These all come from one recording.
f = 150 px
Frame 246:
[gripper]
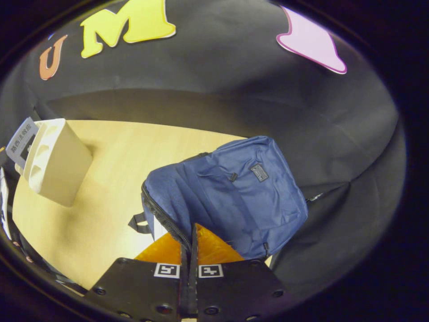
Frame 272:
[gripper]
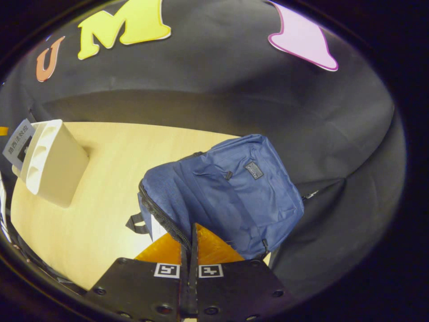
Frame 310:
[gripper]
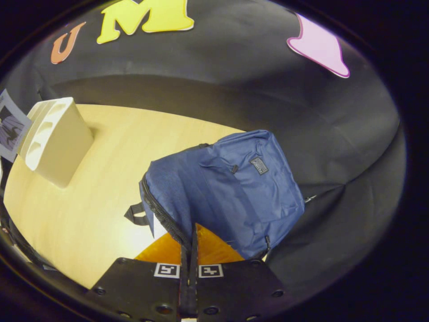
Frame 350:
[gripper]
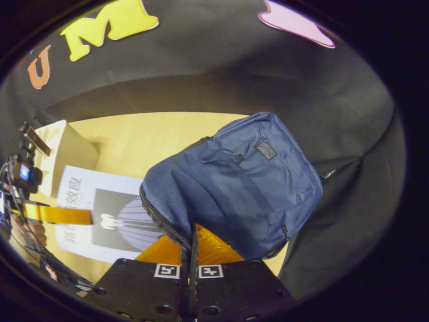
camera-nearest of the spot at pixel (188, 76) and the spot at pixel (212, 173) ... the spot at pixel (212, 173)
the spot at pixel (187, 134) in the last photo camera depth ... 44.4 cm
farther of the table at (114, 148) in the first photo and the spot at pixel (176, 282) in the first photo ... the table at (114, 148) in the first photo
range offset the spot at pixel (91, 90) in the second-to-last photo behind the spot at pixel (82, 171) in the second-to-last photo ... 7.5 cm
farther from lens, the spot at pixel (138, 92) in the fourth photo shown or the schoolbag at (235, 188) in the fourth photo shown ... the spot at pixel (138, 92) in the fourth photo shown
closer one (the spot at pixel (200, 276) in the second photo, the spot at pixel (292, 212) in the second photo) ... the spot at pixel (200, 276) in the second photo
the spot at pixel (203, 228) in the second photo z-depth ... 12.9 cm
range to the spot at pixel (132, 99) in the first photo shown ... 38.5 cm
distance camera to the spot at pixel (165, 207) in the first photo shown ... 12.8 cm
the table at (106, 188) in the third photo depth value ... 31.0 cm
